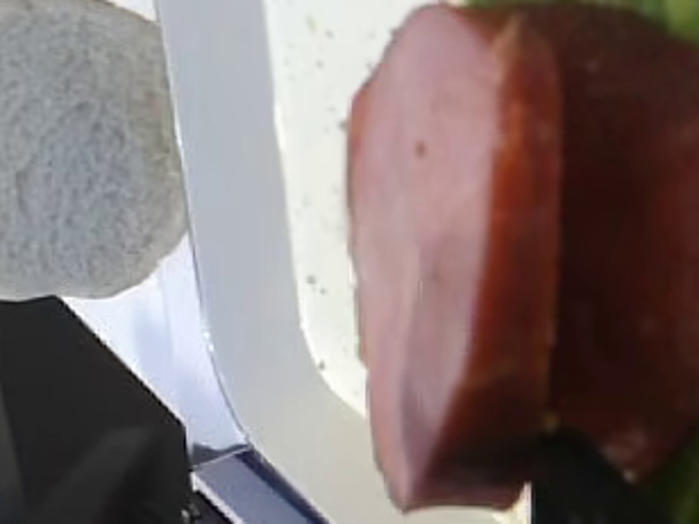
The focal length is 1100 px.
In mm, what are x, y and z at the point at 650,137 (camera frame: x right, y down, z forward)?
(34, -14, 123)

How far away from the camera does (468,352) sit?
0.374ft

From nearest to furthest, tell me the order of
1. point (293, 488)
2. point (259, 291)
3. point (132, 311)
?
1. point (293, 488)
2. point (259, 291)
3. point (132, 311)

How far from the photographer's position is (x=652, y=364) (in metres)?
0.124

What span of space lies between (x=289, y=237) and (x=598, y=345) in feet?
0.561

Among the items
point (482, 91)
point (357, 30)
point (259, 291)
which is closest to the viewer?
point (482, 91)

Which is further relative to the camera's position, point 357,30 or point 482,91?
point 357,30

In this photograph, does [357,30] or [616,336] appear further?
[357,30]

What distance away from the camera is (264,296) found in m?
0.294

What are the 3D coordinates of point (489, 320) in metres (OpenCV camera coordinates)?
(0.014, 0.006, 0.112)

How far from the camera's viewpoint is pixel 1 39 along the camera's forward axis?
0.277 metres

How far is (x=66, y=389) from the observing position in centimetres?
83.4

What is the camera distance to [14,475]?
2.828 feet

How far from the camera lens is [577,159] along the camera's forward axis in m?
0.125

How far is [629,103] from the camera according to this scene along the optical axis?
0.124m

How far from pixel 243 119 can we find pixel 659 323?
16.8 cm

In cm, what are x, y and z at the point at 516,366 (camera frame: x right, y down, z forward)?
(1.7, 1.1, 11.4)

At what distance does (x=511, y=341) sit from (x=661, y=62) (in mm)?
39

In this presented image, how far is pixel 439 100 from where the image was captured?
0.125 meters

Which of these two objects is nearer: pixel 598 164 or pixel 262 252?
pixel 598 164

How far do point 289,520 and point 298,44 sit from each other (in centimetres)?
27.4

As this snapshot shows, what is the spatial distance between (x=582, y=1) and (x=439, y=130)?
3.1 centimetres

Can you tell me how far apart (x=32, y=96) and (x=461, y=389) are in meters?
0.201
